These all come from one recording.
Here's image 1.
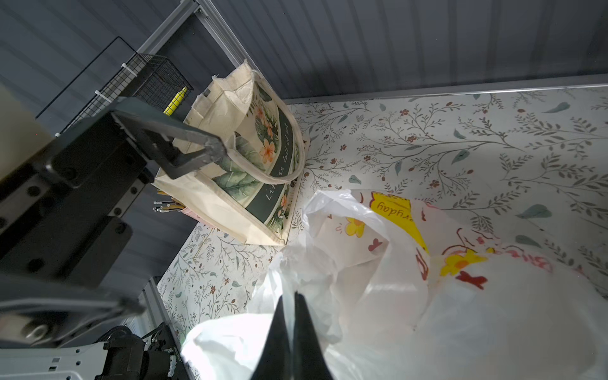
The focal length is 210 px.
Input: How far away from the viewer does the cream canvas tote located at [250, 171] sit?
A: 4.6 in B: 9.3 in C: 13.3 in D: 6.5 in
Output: C
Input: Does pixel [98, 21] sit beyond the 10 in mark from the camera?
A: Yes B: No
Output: A
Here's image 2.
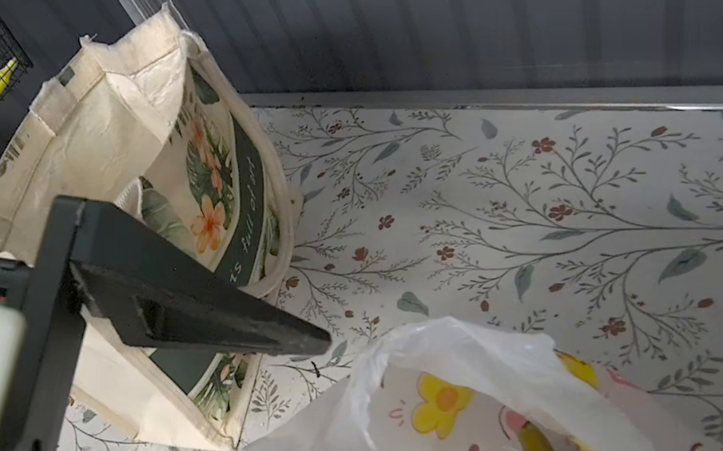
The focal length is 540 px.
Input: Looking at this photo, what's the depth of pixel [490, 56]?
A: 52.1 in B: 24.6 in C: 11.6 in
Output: B
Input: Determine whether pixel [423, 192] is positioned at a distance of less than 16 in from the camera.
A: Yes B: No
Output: B
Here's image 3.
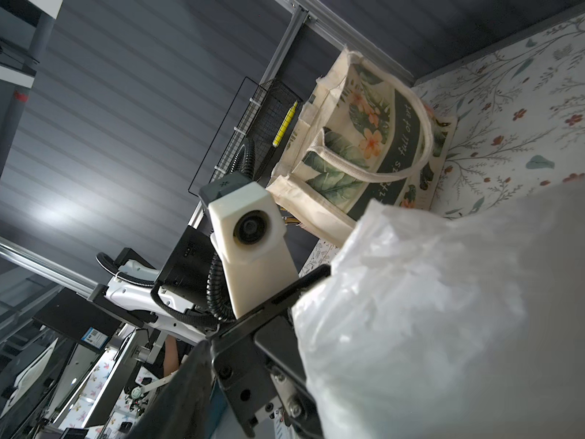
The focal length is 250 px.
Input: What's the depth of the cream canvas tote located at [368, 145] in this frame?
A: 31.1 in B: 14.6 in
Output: B
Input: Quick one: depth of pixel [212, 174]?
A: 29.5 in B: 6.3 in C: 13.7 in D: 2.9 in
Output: A
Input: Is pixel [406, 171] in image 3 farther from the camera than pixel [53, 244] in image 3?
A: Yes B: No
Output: B
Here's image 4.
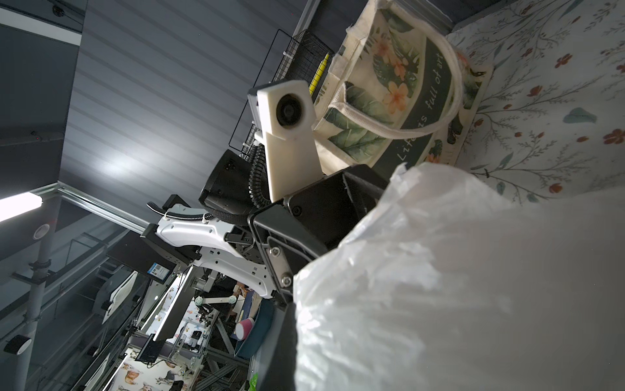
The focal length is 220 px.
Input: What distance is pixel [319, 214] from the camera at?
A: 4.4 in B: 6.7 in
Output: B
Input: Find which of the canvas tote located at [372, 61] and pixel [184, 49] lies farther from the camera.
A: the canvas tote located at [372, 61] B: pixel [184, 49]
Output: B
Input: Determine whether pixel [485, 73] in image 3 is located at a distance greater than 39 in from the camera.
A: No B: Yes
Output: A
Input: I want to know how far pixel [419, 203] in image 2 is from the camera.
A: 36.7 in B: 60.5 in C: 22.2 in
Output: C
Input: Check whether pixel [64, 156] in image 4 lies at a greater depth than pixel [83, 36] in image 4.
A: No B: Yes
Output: B
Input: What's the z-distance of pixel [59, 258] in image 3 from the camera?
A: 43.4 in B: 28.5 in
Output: B
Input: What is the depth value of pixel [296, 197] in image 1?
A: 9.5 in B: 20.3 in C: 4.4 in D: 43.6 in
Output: B
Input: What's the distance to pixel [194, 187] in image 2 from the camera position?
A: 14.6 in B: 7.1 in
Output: A
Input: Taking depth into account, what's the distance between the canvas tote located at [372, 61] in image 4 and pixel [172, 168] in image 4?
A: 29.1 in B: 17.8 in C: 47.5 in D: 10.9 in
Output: A
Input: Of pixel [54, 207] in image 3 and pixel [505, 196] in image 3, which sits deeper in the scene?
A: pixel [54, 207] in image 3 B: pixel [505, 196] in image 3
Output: A
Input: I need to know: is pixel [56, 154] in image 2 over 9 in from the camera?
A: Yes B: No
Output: A
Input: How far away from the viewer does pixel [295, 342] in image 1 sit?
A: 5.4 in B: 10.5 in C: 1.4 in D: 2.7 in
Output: D
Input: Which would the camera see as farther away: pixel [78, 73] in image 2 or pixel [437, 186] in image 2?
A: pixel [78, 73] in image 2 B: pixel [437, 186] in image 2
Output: B
